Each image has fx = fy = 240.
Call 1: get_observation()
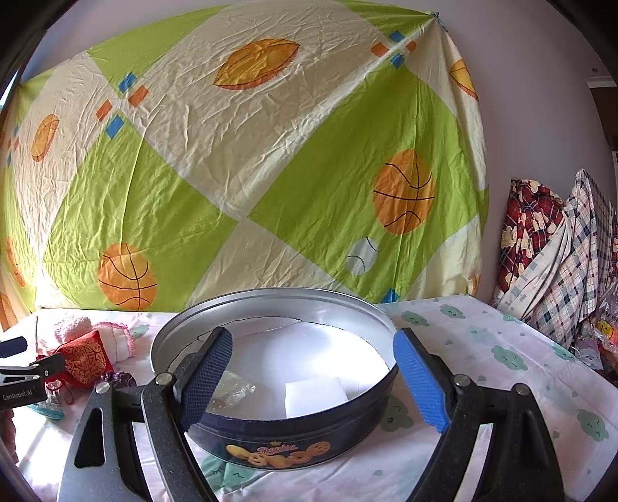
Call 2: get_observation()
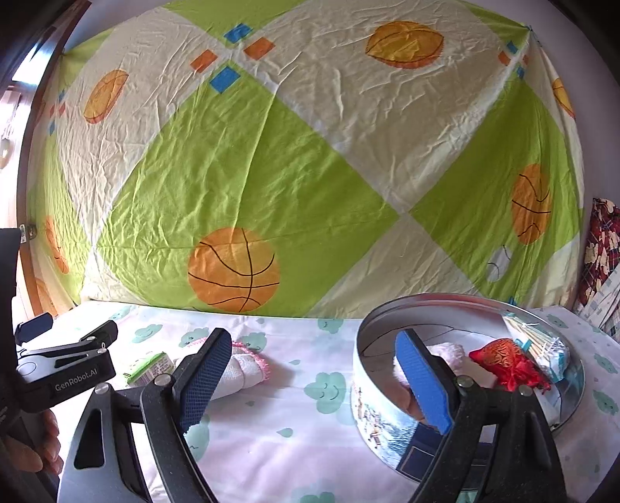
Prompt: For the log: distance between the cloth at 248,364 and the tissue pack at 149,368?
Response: I'd say 11.4 centimetres.

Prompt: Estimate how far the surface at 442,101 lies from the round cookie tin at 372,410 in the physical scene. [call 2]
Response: They're about 40.1 centimetres apart.

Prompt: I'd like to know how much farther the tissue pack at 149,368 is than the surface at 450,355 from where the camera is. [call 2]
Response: Roughly 2.9 centimetres farther from the camera.

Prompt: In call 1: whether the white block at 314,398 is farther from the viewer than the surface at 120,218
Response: No

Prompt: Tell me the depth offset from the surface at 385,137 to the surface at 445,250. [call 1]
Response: Roughly 6.3 centimetres farther from the camera.

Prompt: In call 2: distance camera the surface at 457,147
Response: That's 27.2 centimetres.

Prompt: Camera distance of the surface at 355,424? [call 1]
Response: It's roughly 14.9 centimetres from the lens.

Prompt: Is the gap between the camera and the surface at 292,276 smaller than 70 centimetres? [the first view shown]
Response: Yes

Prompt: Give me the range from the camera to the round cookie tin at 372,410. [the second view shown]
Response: 14.9 centimetres, roughly.

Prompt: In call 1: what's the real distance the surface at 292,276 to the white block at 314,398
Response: Roughly 26.8 centimetres.

